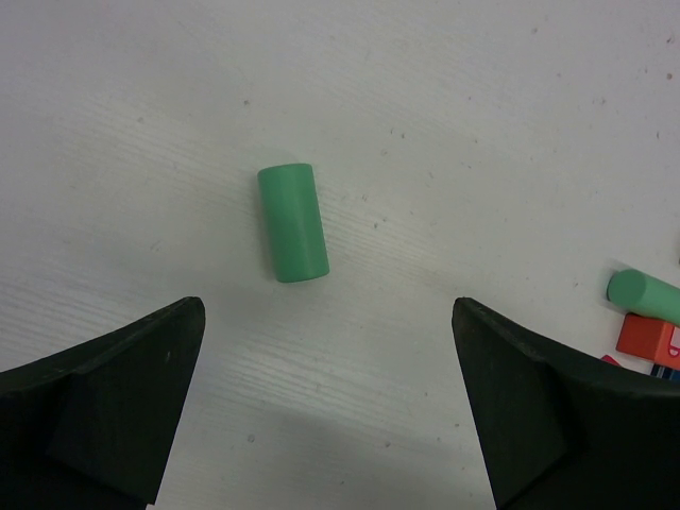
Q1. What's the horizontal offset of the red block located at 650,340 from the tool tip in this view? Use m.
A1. Should be 0.231m to the right.

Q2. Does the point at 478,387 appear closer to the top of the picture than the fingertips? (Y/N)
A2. N.

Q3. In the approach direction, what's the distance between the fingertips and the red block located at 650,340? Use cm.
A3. Close to 7.2cm.

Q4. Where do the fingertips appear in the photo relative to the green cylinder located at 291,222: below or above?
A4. In the photo, the fingertips are below the green cylinder located at 291,222.

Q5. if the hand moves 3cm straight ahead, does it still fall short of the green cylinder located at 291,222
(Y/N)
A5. Y

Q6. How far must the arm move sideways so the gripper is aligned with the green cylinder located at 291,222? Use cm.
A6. Roughly 2.0cm to the left.

